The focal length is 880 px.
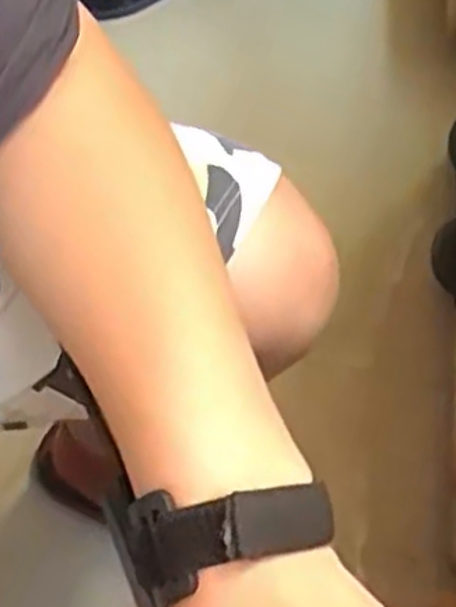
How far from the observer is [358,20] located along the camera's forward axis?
3.751ft

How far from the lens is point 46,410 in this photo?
463mm

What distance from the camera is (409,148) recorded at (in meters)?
1.109

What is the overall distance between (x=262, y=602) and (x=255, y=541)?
0.018 m

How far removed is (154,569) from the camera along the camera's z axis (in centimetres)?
29.8

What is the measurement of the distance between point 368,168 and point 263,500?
906 millimetres

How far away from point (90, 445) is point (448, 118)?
0.612 metres

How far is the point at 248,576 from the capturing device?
286mm

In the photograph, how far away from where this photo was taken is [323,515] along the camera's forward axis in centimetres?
31.0

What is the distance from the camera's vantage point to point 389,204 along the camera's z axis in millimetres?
1130

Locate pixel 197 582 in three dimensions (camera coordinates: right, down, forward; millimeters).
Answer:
(-10, 90, 289)

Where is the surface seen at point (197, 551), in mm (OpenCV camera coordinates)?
(-10, 80, 287)

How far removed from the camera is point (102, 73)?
379 mm

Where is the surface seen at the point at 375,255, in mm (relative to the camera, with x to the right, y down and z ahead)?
(191, -63, 1130)

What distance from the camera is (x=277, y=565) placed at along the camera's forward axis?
28.8 cm
